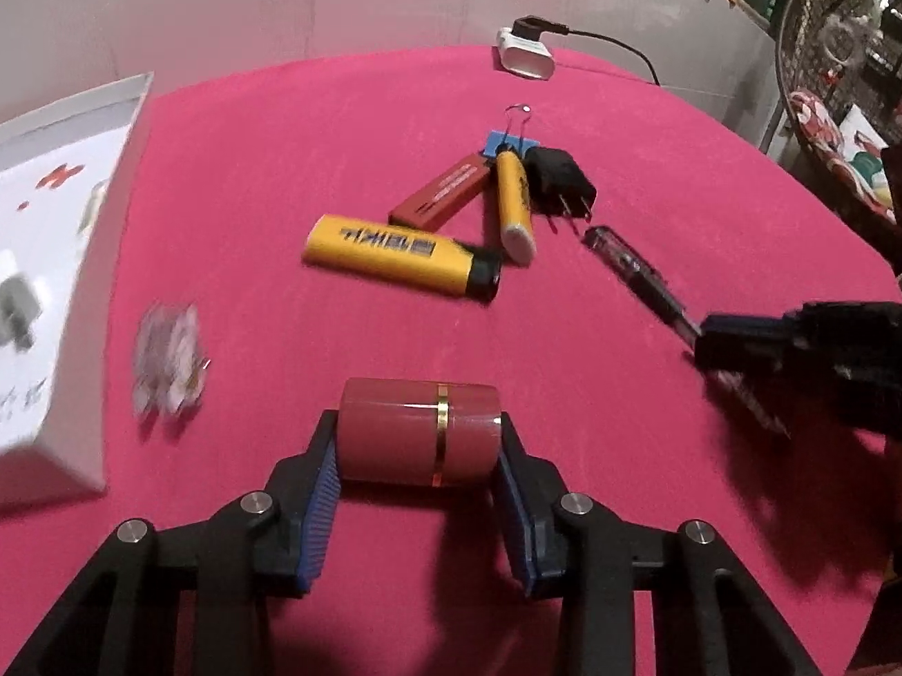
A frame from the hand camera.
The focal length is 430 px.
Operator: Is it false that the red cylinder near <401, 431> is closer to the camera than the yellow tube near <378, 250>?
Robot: no
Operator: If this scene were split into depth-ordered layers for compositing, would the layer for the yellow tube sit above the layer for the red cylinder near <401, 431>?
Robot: no
